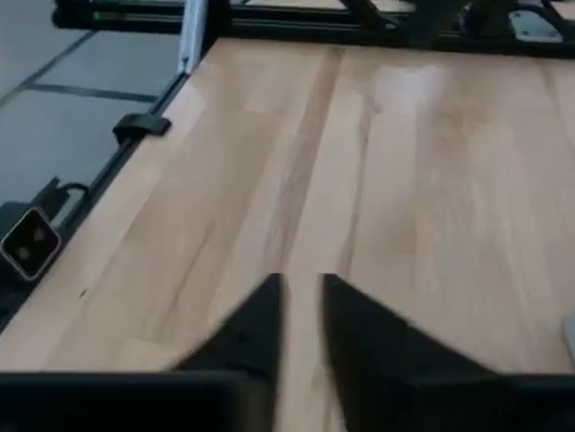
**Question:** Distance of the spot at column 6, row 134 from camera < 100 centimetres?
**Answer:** no

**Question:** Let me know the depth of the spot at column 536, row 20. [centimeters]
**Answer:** The z-distance from the camera to the spot at column 536, row 20 is 52.2 centimetres.

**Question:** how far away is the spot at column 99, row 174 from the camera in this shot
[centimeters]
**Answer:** From the look of it, the spot at column 99, row 174 is 38.2 centimetres from the camera.

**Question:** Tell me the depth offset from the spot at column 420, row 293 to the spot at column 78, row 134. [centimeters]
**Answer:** The camera's distance to the spot at column 78, row 134 is greater than its distance to the spot at column 420, row 293 by 157.3 centimetres.

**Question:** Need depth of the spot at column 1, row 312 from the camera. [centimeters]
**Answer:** From where the picture was taken, the spot at column 1, row 312 is about 27.8 centimetres away.

